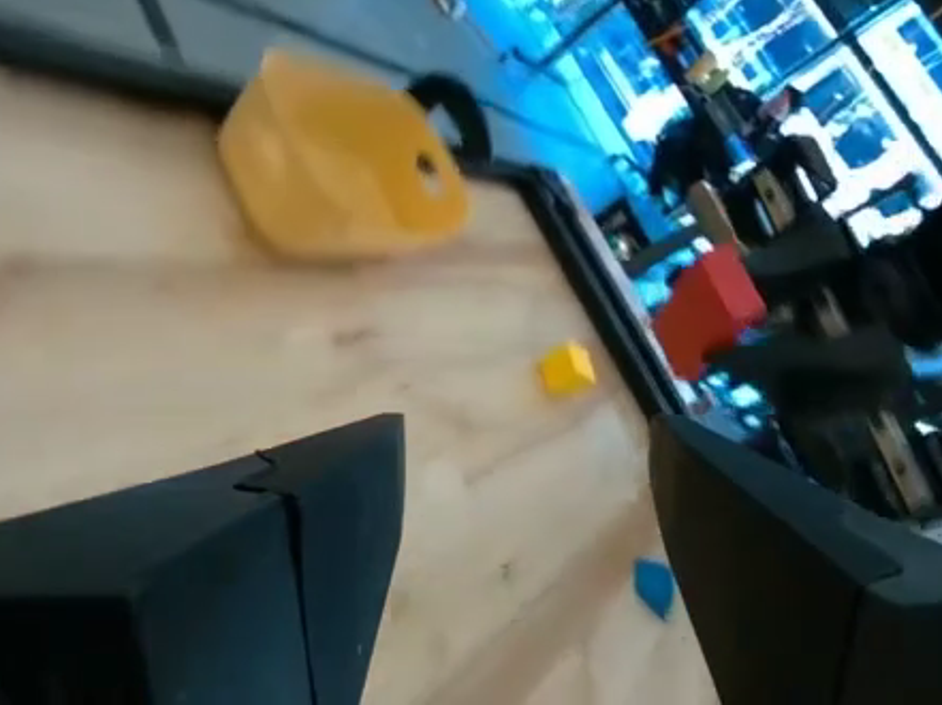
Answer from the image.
[request] Is there more horizontal room between the red block seen at [712, 308] and the right edge of the photo than between it and the left edge?
A: no
B: yes
[reply] A
[request] If something is placed just right of the red block seen at [712, 308] in the picture, is it on the side of the red block seen at [712, 308] that faces the yellow bar block seen at [567, 366]?
A: yes
B: no
[reply] B
